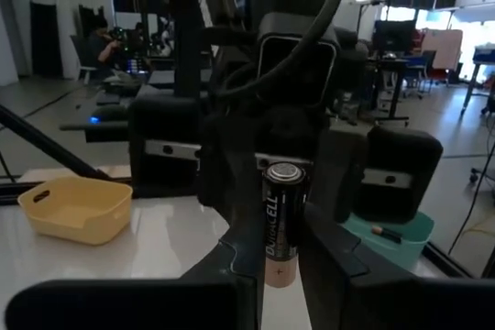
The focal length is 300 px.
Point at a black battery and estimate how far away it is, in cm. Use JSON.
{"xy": [285, 182], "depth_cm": 9.0}
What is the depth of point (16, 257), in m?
0.426
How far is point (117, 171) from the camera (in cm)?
70.5
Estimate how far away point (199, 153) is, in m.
0.182
